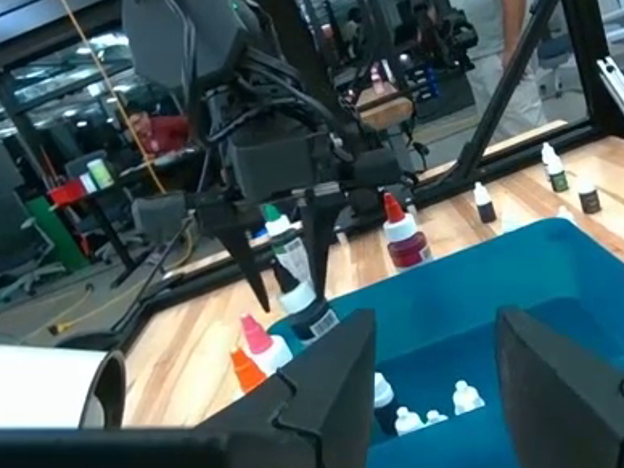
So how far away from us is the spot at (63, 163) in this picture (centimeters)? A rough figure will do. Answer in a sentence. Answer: The distance from the camera to the spot at (63, 163) is 390 cm.
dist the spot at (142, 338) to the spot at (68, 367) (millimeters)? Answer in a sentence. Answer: The vector from the spot at (142, 338) to the spot at (68, 367) has a length of 375 mm.
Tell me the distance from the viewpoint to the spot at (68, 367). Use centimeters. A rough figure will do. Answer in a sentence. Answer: The depth of the spot at (68, 367) is 37 cm.
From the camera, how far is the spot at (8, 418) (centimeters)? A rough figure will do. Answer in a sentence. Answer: Relative to the camera, the spot at (8, 418) sits at a depth of 34 cm.
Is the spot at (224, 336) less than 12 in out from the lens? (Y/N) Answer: N.
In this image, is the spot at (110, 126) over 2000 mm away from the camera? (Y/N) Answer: Y.
